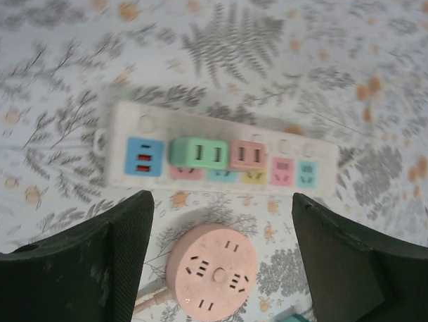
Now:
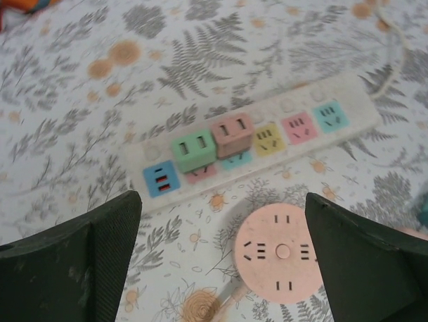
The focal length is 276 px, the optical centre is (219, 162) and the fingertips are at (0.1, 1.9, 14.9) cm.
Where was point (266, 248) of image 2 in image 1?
[208, 267]
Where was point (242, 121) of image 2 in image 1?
[258, 153]
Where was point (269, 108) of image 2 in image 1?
[270, 140]
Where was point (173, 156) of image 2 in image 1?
[167, 140]
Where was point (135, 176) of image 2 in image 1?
[117, 140]
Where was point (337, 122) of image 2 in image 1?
[308, 182]
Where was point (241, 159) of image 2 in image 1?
[226, 176]
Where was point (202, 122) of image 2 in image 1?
[212, 119]
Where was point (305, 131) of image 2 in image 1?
[285, 177]
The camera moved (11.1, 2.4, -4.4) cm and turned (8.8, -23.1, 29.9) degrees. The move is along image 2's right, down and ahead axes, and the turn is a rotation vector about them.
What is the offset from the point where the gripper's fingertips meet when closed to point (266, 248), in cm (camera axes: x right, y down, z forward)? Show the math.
Match in image 1: (208, 267)
Lens distortion: small
With the camera's turn undone = (208, 267) rotated by (-8.8, 23.1, -29.9) degrees = (402, 291)
Disparity in x = 402 - 266 = 136 px
Pixels from centre = 402 - 219 = 183 px
Depth = (focal length * move right - pixels from centre * move ahead) / disparity = (276 * 11.1 - 183 * (-4.4)) / 136 = (3063.6 - (-805.2)) / 136 = 3868.8 / 136 = 28.4 cm
Right of the camera = (x - centre x) * depth / focal length = (266 - 219) * 28.4 / 276 = 4.8 cm
Down from the camera = (y - centre y) * depth / focal length = (248 - 162) * 28.4 / 276 = 8.8 cm
Offset = (right, down, depth) - fingertips = (4.8, 8.8, 28.4) - (0.1, 1.9, 14.9) = (4.7, 6.9, 13.5) cm
Would the fingertips close on that exact spot? no
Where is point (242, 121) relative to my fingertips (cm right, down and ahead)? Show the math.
Match in image 1: (258, 153)
Lens distortion: small
With the camera's turn undone = (258, 153) rotated by (-8.8, 23.1, -29.9) degrees = (380, 143)
Disparity in x = 380 - 242 = 138 px
Pixels from centre = 380 - 219 = 161 px
Depth = (focal length * move right - pixels from centre * move ahead) / disparity = (276 * 11.1 - 161 * (-4.4)) / 138 = (3063.6 - (-708.4)) / 138 = 3772 / 138 = 27.3 cm
Right of the camera = (x - centre x) * depth / focal length = (242 - 219) * 27.3 / 276 = 2.3 cm
Down from the camera = (y - centre y) * depth / focal length = (121 - 162) * 27.3 / 276 = -4.1 cm
Offset = (right, down, depth) - fingertips = (2.3, -4.1, 27.3) - (0.1, 1.9, 14.9) = (2.2, -6.0, 12.4) cm
Would the fingertips close on that exact spot? no
